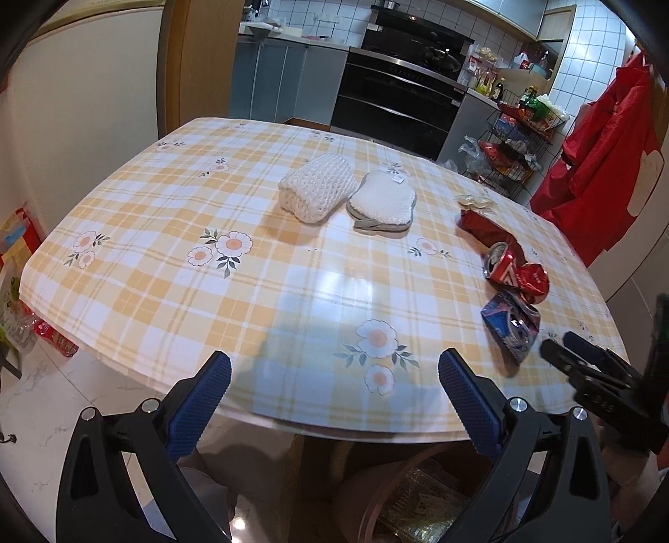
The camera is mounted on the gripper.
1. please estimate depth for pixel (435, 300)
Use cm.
~26.5 centimeters
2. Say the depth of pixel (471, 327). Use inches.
~9.9 inches
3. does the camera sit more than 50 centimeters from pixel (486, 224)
no
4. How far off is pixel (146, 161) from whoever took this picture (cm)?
~33.8 centimeters
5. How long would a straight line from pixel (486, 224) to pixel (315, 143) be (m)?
~0.362 meters
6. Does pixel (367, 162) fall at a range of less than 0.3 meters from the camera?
no
